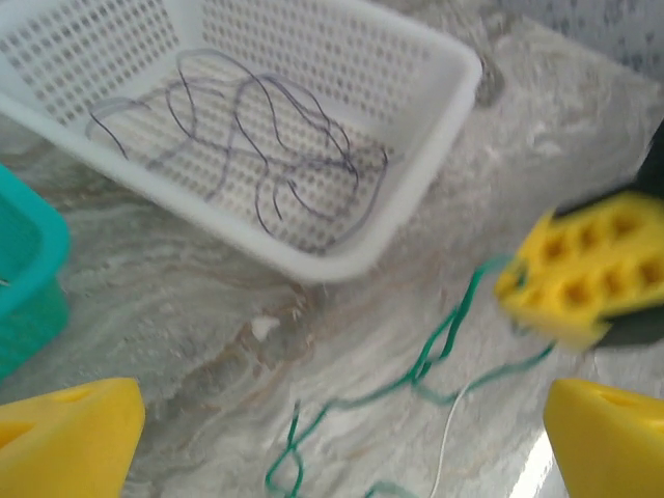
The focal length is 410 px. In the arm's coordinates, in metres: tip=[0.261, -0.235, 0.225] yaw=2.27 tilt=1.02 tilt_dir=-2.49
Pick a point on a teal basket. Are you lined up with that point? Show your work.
Teal basket: at (33, 230)
Going straight down, the gripper lands at: (315, 472)
Offset right in the picture ~ -0.169 m
Offset up in the picture ~ 0.111 m
Picture right, in the arm's axes = (cos(yaw), sin(yaw)) = (cos(2.27), sin(2.27)) = (-0.644, 0.765)
Picture up, in the arm's axes = (-sin(yaw), cos(yaw)) = (-0.765, -0.644)
Move = offset right * picture right + offset up * picture up = -0.169 * (-0.644, 0.765) + 0.111 * (-0.765, -0.644) = (0.024, -0.201) m
Goal = tip + move = (0.261, -0.235) + (0.024, -0.201) = (0.285, -0.436) m
Length of the move = sqrt(0.024**2 + (-0.201)**2) = 0.202 m
Lined up (within 0.02 m)? 0.202 >= 0.02, so no
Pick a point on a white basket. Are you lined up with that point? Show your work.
White basket: at (397, 82)
Going straight down, the gripper lands at: (315, 472)
Offset right in the picture ~ 0.064 m
Offset up in the picture ~ 0.321 m
Picture right, in the arm's axes = (cos(yaw), sin(yaw)) = (cos(2.27), sin(2.27)) = (-0.644, 0.765)
Picture up, in the arm's axes = (-sin(yaw), cos(yaw)) = (-0.765, -0.644)
Move = offset right * picture right + offset up * picture up = 0.064 * (-0.644, 0.765) + 0.321 * (-0.765, -0.644) = (-0.287, -0.158) m
Goal = tip + move = (0.261, -0.235) + (-0.287, -0.158) = (-0.026, -0.393) m
Length of the move = sqrt((-0.287)**2 + (-0.158)**2) = 0.328 m
Lined up (within 0.02 m)? 0.328 >= 0.02, so no
